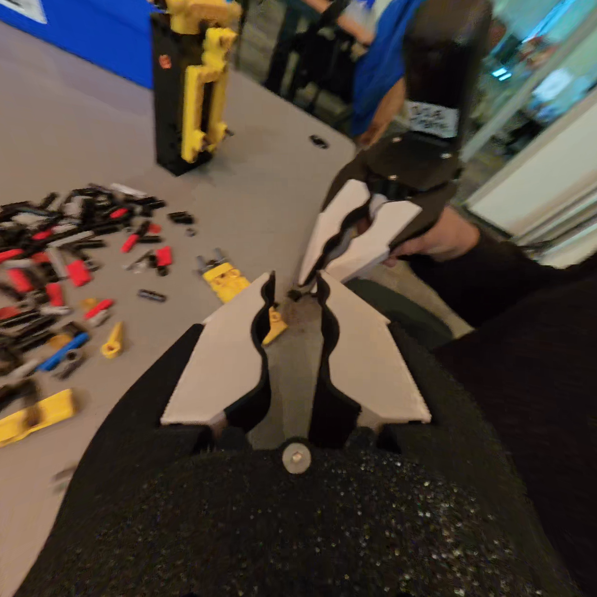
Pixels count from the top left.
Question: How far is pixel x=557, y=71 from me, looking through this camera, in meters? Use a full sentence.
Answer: Seen from the camera, pixel x=557, y=71 lies at a depth of 2.960 meters.

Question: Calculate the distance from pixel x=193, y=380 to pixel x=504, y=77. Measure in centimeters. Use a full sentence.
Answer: A straight line from pixel x=193, y=380 to pixel x=504, y=77 would be 590.7 centimeters long.

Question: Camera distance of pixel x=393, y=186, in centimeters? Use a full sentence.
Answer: The distance between the lens and pixel x=393, y=186 is 20.2 centimeters.

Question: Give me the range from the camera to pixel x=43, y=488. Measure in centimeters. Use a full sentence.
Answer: Measured from the camera, pixel x=43, y=488 is 11.2 centimeters away.

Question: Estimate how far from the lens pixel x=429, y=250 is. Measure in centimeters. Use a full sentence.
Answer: Pixel x=429, y=250 sits 27.0 centimeters from the camera.

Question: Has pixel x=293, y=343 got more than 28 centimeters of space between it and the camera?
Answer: no

